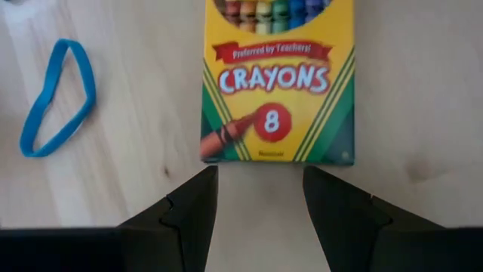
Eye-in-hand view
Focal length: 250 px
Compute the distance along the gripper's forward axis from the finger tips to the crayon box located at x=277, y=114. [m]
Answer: 0.012 m.
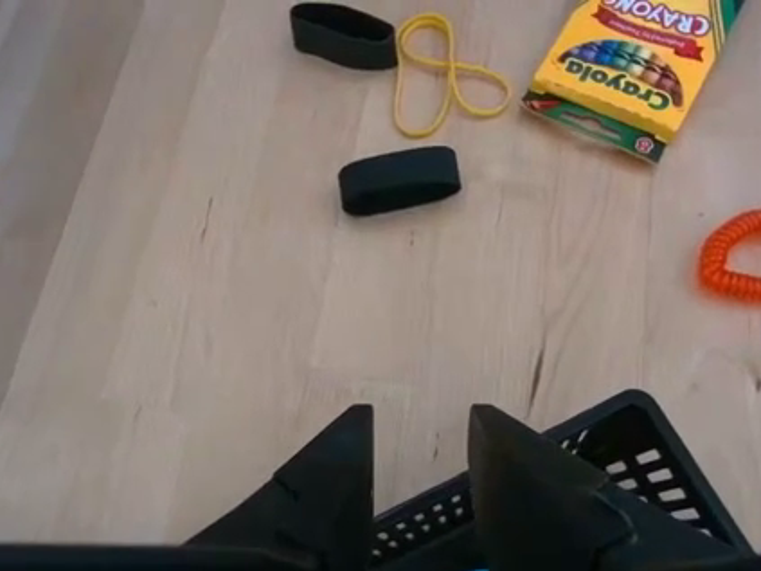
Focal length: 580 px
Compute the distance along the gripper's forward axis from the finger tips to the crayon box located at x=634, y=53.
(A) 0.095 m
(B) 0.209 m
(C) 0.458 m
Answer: B
